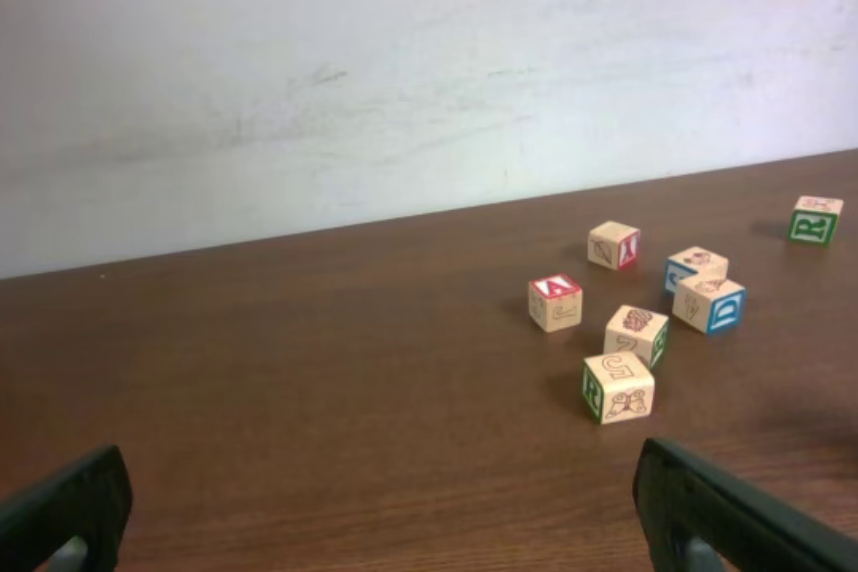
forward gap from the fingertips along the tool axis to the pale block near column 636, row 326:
22.2 centimetres
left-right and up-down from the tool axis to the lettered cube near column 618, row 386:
right: 13.5 centimetres, then down: 11.0 centimetres
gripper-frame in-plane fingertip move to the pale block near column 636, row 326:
right: 16.5 centimetres, then down: 10.0 centimetres
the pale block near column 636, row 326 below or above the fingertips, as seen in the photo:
above
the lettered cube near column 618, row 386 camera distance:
29.7 centimetres
